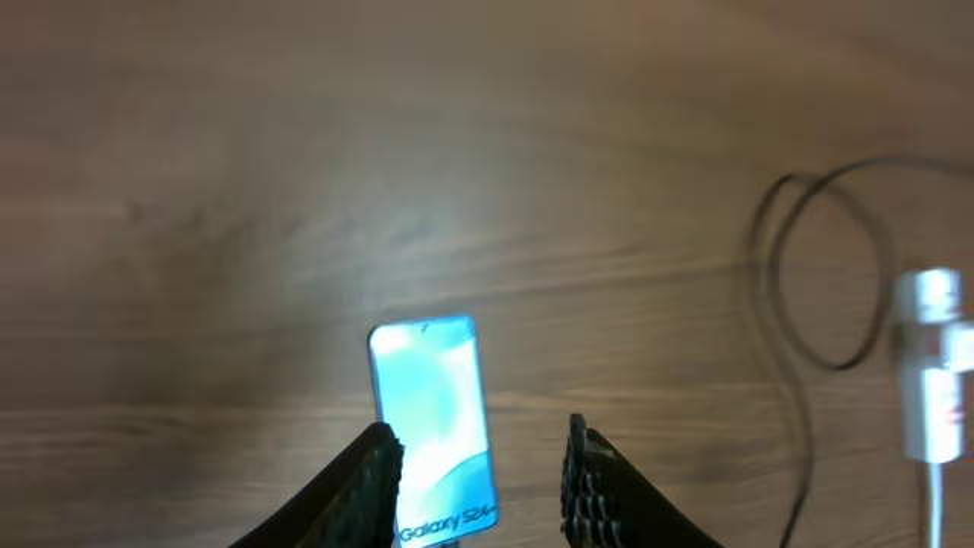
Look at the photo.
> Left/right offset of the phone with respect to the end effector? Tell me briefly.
From here, 4.7 centimetres left.
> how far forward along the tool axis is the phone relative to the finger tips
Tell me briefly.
Still 21.9 centimetres.
